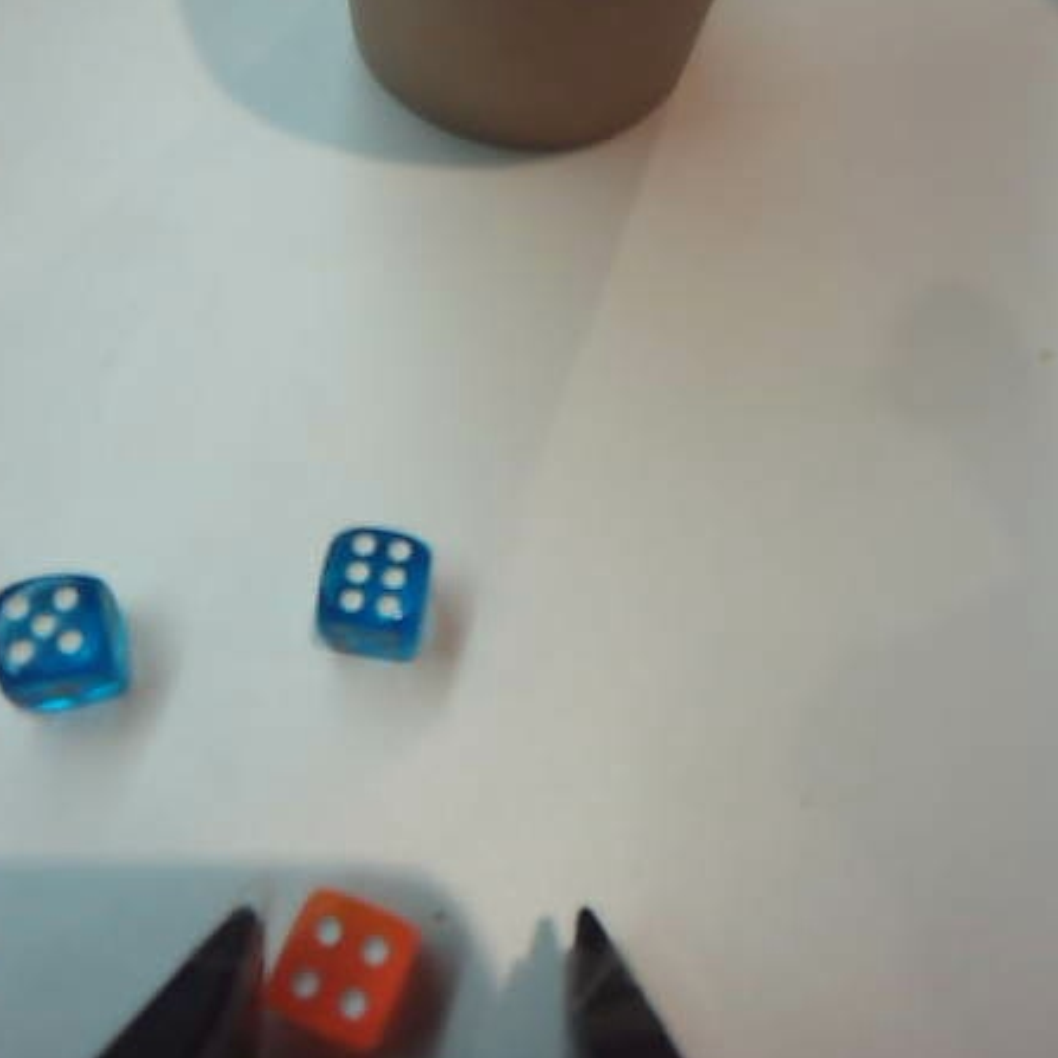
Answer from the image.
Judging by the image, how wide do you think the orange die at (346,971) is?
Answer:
1.2 cm
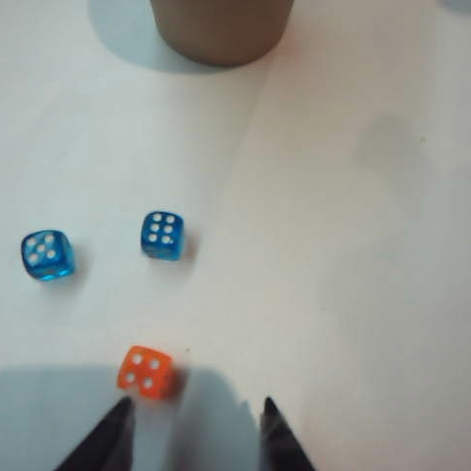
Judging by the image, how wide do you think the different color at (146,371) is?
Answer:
1.6 cm
